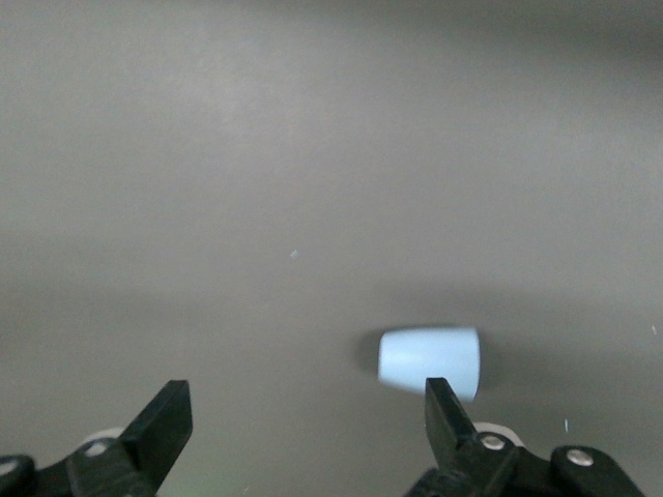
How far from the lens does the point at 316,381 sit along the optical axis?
522mm

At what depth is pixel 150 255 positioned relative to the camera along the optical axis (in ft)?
1.67

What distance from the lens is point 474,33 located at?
1.423 ft

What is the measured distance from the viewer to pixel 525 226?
46.5 cm

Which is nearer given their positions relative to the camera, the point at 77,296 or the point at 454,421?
the point at 454,421

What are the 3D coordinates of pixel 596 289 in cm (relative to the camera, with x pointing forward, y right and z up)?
(47.1, 30.9, -4.3)

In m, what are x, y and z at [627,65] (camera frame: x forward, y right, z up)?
(0.427, 0.314, 0.201)

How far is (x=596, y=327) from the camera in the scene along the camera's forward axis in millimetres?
479

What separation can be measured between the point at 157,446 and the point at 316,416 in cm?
43.8

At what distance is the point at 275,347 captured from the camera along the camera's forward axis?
51.8 cm

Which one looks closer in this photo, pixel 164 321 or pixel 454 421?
pixel 454 421

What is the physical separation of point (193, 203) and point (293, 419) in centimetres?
31.1

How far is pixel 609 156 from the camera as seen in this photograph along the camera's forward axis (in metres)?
0.44

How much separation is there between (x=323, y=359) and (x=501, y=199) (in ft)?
0.96

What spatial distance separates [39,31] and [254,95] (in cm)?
26.7

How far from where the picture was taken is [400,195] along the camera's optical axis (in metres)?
0.47

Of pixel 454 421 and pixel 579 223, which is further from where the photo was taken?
pixel 579 223
